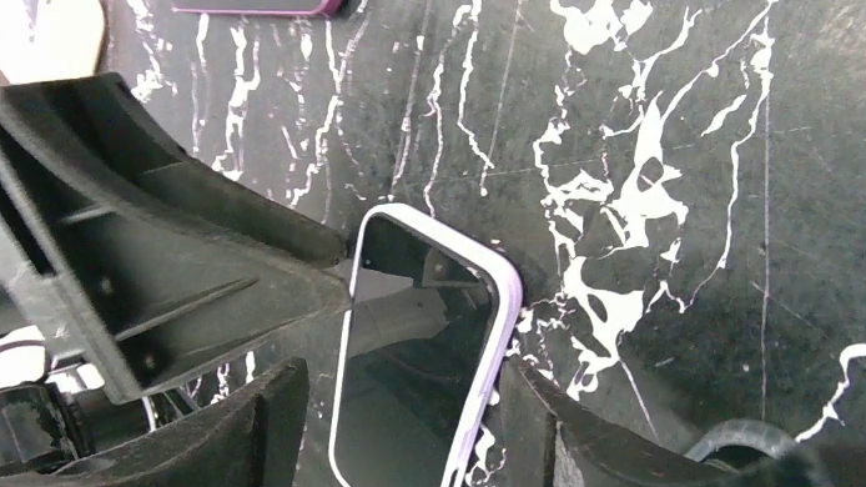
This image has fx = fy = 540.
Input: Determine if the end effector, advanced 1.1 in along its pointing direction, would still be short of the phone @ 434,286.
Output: yes
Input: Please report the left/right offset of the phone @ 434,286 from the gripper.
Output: Roughly 10 mm right.
